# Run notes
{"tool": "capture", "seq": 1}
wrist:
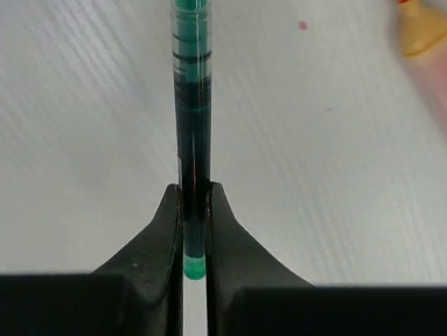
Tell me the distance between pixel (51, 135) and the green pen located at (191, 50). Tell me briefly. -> ~108 mm
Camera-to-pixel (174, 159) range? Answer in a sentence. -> That's 207 mm.
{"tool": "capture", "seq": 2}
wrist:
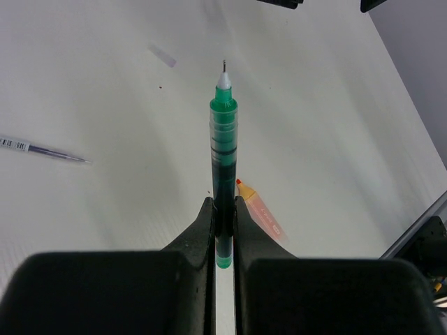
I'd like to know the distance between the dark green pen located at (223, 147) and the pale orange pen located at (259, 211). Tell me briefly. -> 241 mm or so.
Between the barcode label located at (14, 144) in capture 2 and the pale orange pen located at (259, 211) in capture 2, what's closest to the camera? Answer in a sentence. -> The barcode label is nearer the lens.
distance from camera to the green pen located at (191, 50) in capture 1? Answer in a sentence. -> I'd estimate 110 mm.
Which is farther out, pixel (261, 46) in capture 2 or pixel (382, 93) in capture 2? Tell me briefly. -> Pixel (382, 93) in capture 2.
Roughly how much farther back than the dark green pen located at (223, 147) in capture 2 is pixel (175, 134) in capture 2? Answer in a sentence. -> It's 215 mm deeper.
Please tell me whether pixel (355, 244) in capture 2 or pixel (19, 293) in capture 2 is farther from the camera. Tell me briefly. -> Probably pixel (355, 244) in capture 2.
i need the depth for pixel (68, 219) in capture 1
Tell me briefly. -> About 217 mm from the camera.
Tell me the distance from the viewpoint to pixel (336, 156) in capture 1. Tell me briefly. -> Depth: 216 mm.
